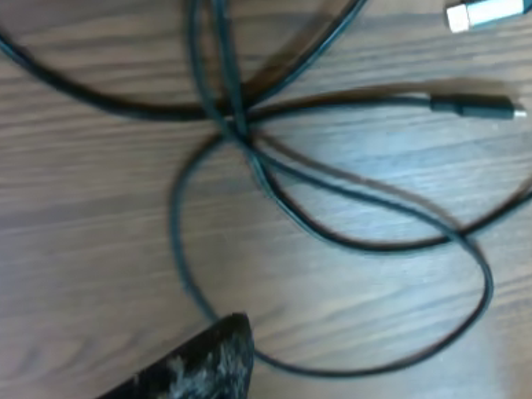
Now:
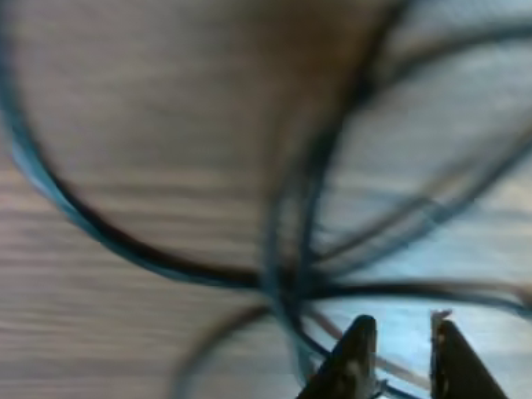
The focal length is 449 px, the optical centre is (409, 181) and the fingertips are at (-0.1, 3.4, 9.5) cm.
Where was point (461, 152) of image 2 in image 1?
out of view
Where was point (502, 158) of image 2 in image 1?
out of view
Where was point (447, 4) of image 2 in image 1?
out of view
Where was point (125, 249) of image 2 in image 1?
[86, 99]
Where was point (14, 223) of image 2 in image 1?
out of view
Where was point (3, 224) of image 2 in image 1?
out of view
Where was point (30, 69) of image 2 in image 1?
out of view
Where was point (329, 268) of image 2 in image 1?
[260, 92]
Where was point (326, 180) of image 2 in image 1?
[233, 11]
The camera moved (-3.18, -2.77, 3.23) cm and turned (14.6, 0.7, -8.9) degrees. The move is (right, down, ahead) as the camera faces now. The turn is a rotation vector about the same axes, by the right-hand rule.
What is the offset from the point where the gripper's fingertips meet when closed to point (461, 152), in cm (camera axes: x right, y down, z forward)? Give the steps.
Same point in image 1: out of view, so can't triangulate
Estimated depth ≈ 13.8 cm
Right of the camera = (x − centre x) × depth / focal length = (461 − 409) × 13.8 / 449 = 1.6 cm
Down from the camera = (y − centre y) × depth / focal length = (152 − 181) × 13.8 / 449 = -0.9 cm
Offset = (right, down, depth) − fingertips = (1.6, -0.9, 13.8) − (-0.1, 3.4, 9.5) = (1.7, -4.3, 4.3) cm
Is that point where the fingertips would close? no
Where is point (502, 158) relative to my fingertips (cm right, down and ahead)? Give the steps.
Same point in image 1: out of view, so can't triangulate
Estimated depth ≈ 13.9 cm
Right of the camera = (x − centre x) × depth / focal length = (502 − 409) × 13.9 / 449 = 2.9 cm
Down from the camera = (y − centre y) × depth / focal length = (158 − 181) × 13.9 / 449 = -0.7 cm
Offset = (right, down, depth) − fingertips = (2.9, -0.7, 13.9) − (-0.1, 3.4, 9.5) = (3.0, -4.1, 4.4) cm
Is that point where the fingertips would close? no
